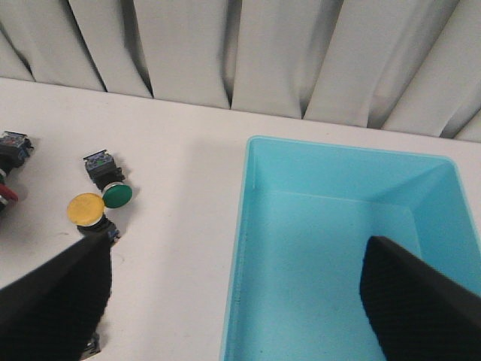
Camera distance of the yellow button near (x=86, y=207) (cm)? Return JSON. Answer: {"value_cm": 39.6}
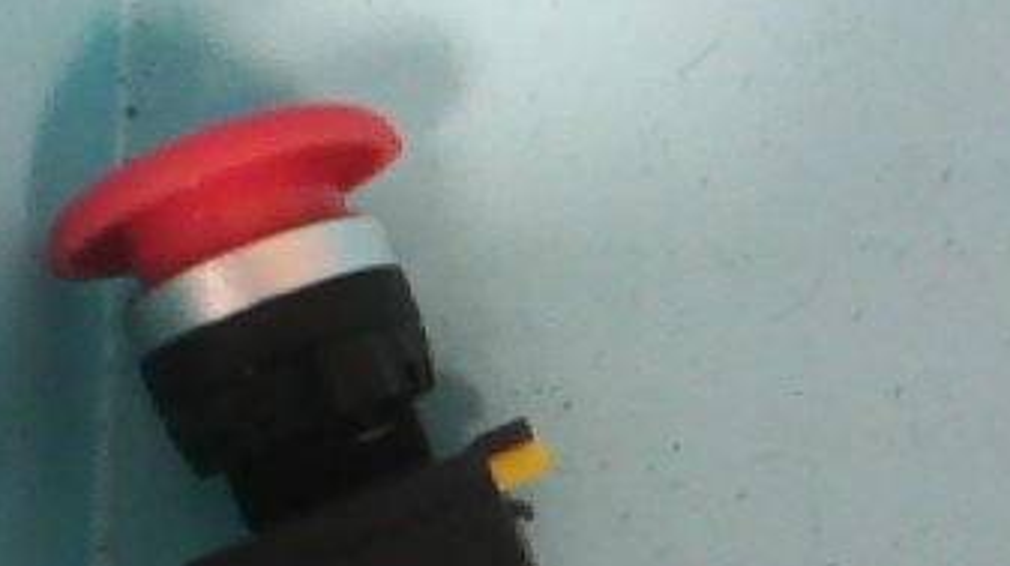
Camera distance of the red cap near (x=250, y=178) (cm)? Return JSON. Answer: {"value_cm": 14.8}
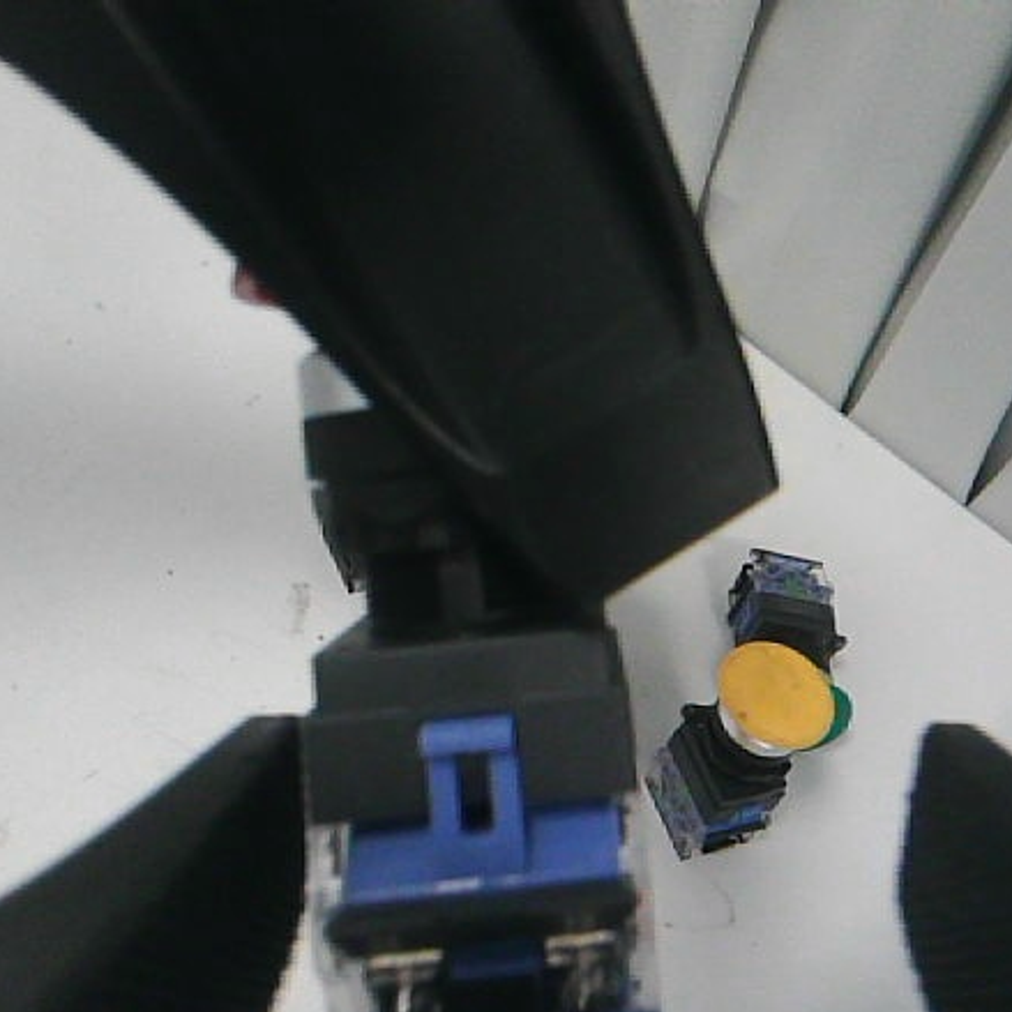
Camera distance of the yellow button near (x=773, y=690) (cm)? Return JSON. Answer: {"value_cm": 35.8}
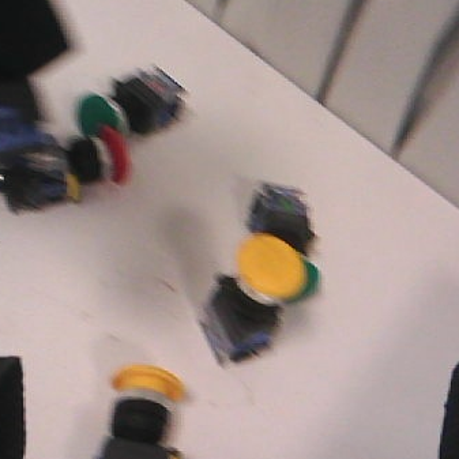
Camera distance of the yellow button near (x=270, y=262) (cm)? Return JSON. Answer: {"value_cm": 35.4}
